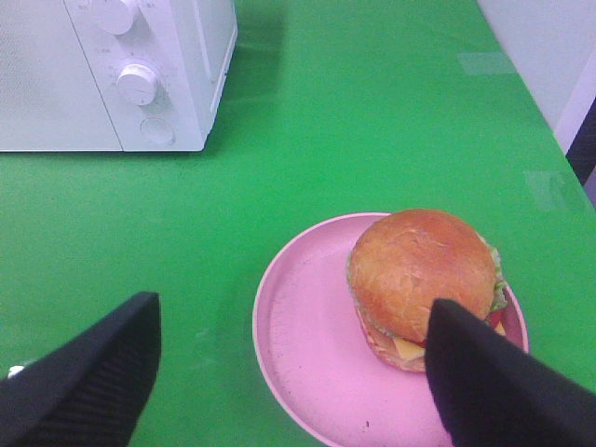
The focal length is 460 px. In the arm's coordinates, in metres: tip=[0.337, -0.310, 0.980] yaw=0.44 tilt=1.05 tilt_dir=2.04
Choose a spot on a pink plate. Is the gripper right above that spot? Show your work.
Pink plate: pixel (350, 399)
Spot straight below the gripper: below the image
Error right in the image ≈ 0.033 m
Error up in the image ≈ 0.053 m
Image right, in the arm's axes = (cos(yaw), sin(yaw)) = (cos(0.44), sin(0.44)) = (0.905, 0.426)
Image up, in the arm's axes = (-sin(yaw), cos(yaw)) = (-0.426, 0.905)
Move = error right · image right + error up · image up = 0.033 · (0.905, 0.426) + 0.053 · (-0.426, 0.905) = (0.007, 0.062) m
Goal = tip + move = (0.337, -0.310) + (0.007, 0.062) = (0.344, -0.248) m
Distance to move = √(0.007² + 0.062²) = 0.062 m
Lined up (within 0.02 m)? 0.062 ≥ 0.02, so no
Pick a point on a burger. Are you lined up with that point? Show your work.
Burger: pixel (416, 256)
Spot straight below the gripper: below the image
Error right in the image ≈ 0.076 m
Error up in the image ≈ 0.118 m
Image right, in the arm's axes = (cos(yaw), sin(yaw)) = (cos(0.44), sin(0.44)) = (0.905, 0.426)
Image up, in the arm's axes = (-sin(yaw), cos(yaw)) = (-0.426, 0.905)
Move = error right · image right + error up · image up = 0.076 · (0.905, 0.426) + 0.118 · (-0.426, 0.905) = (0.019, 0.139) m
Goal = tip + move = (0.337, -0.310) + (0.019, 0.139) = (0.356, -0.171) m
Distance to move = √(0.019² + 0.139²) = 0.140 m
Lined up (within 0.02 m)? 0.140 ≥ 0.02, so no
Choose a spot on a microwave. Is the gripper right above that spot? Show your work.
Microwave: pixel (102, 74)
Spot straight below the gripper: below the image
Error right in the image ≈ -0.194 m
Error up in the image ≈ 0.344 m
Image right, in the arm's axes = (cos(yaw), sin(yaw)) = (cos(0.44), sin(0.44)) = (0.905, 0.426)
Image up, in the arm's axes = (-sin(yaw), cos(yaw)) = (-0.426, 0.905)
Move = error right · image right + error up · image up = -0.194 · (0.905, 0.426) + 0.344 · (-0.426, 0.905) = (-0.322, 0.229) m
Goal = tip + move = (0.337, -0.310) + (-0.322, 0.229) = (0.015, -0.081) m
Distance to move = √((-0.322)² + 0.229²) = 0.395 m
Lined up (within 0.02 m)? 0.395 ≥ 0.02, so no
